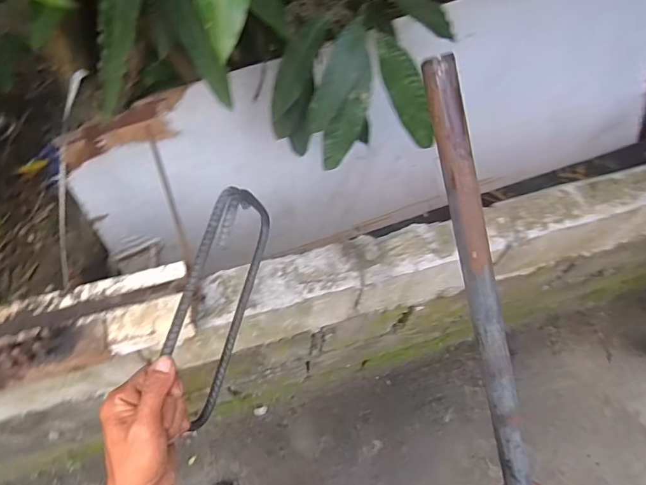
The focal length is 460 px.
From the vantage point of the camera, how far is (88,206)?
1151 millimetres

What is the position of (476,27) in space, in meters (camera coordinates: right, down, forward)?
(0.601, -0.846, 1.846)

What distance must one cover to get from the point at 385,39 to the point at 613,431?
135.0 cm

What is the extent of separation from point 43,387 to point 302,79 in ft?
2.414

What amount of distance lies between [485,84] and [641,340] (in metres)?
1.129

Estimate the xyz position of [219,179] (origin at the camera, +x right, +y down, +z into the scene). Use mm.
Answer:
(-309, -185, 1335)

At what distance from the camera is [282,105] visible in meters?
0.944

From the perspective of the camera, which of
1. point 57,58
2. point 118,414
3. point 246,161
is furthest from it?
point 246,161

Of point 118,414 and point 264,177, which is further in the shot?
point 264,177

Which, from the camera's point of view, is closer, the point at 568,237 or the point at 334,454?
the point at 568,237

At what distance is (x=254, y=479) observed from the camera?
1376 mm

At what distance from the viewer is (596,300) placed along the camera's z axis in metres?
1.573

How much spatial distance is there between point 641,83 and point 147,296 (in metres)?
1.884

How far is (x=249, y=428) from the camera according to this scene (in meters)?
1.420

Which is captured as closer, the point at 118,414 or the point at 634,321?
the point at 118,414

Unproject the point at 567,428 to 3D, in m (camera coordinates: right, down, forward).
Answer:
(0.768, 0.585, 1.496)

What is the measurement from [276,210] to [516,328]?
0.902m

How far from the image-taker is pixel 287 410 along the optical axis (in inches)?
57.23

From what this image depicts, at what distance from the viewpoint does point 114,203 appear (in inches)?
47.11

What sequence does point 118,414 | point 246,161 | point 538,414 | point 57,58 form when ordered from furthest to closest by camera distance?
point 538,414 > point 246,161 > point 57,58 > point 118,414

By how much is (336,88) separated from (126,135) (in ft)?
1.613

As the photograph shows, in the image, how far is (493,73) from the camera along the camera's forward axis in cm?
192.4

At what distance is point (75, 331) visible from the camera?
2.208 feet
